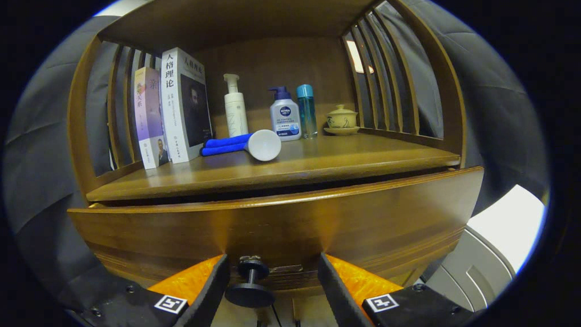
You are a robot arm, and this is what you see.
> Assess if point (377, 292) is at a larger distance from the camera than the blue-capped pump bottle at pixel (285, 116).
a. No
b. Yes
a
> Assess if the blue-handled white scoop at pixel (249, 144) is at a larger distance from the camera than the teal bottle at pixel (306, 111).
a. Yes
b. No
b
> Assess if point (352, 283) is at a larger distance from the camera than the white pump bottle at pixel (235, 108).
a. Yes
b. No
b
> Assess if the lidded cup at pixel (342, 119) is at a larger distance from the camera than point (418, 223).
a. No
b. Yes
b
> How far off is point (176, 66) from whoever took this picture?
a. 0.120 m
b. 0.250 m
b
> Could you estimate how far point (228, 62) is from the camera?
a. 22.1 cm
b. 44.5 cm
b
